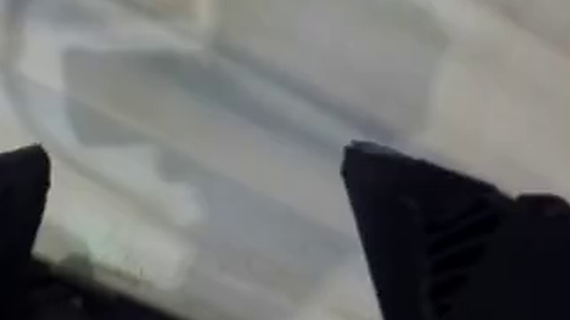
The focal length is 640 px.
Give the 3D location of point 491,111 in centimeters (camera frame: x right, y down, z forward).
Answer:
(11.2, -2.7, 37.3)

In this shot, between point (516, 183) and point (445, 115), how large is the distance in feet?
0.212

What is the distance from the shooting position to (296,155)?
364mm

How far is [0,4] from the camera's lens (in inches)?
11.75

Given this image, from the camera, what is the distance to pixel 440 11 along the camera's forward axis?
34.3 cm

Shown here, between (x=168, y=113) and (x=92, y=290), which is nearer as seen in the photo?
(x=168, y=113)

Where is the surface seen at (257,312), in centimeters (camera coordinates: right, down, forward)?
(-1.8, 9.4, 40.6)

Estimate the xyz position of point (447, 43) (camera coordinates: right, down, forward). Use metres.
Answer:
(0.084, -0.062, 0.351)

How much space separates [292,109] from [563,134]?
0.510 feet

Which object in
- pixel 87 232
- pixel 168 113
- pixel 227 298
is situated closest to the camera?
pixel 168 113

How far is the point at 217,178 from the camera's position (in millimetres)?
361

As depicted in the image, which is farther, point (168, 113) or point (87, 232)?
point (87, 232)

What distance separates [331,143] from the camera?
365mm

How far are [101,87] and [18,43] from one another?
4.7 cm

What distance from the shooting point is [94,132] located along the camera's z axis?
0.336 metres

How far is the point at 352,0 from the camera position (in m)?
0.332

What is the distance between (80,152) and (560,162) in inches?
10.73

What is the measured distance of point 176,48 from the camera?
325 millimetres

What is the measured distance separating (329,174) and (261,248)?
0.061 metres

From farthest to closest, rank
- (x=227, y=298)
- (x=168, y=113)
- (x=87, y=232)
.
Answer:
(x=227, y=298), (x=87, y=232), (x=168, y=113)

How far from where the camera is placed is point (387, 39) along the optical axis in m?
0.344

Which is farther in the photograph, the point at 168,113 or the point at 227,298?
the point at 227,298

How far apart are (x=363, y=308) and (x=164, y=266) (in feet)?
0.421
